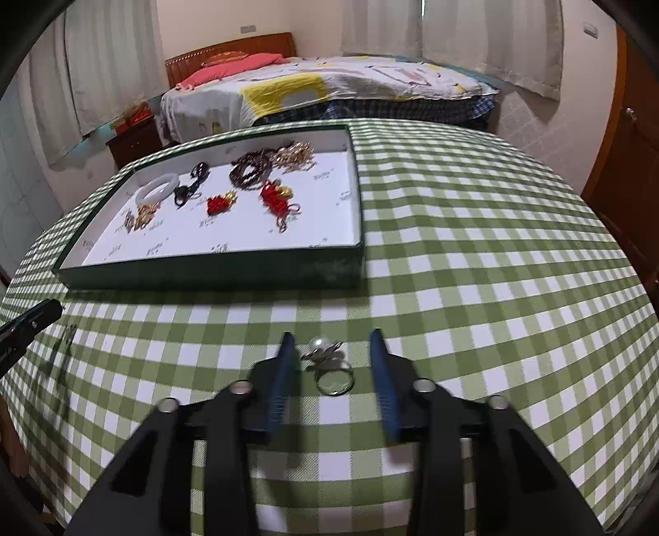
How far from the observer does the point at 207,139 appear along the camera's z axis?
446 millimetres

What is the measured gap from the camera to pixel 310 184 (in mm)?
230

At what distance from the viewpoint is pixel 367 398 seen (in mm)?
111

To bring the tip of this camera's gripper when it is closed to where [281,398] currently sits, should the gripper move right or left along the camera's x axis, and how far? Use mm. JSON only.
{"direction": "left", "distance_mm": 19}

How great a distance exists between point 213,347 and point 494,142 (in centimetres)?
52.0

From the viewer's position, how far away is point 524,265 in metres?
0.16

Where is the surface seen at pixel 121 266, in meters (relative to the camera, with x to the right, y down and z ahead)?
(-0.152, -0.007, 0.134)

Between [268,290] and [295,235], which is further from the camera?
[295,235]

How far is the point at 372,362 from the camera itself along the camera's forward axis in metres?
0.11

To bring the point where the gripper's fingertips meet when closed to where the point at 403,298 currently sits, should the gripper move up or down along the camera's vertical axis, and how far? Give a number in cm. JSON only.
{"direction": "up", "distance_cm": 2.3}

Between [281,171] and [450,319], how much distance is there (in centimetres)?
22.1

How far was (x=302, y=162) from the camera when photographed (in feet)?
0.85

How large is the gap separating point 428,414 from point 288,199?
0.656ft

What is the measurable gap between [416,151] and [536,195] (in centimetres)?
16.7

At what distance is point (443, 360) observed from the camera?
0.12 metres

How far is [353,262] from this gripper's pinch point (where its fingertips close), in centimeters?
4.5

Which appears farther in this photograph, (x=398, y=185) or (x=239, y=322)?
(x=398, y=185)

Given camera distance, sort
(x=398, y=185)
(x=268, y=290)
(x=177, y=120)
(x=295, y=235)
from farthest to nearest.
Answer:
(x=177, y=120) → (x=398, y=185) → (x=295, y=235) → (x=268, y=290)

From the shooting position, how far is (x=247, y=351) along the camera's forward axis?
12.9 centimetres

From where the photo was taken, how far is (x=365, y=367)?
0.12m

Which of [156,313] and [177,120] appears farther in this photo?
[177,120]

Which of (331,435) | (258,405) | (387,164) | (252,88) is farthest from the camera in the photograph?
(252,88)

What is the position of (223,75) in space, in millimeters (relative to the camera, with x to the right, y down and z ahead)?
(-857, -1557, 1356)

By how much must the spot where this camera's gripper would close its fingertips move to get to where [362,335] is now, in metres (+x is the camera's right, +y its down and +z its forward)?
(0.014, -0.005, 0.004)

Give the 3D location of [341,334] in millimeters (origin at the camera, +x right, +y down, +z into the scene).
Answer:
(4, 31, 134)

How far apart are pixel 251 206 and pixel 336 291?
0.12m

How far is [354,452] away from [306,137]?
11.81 inches
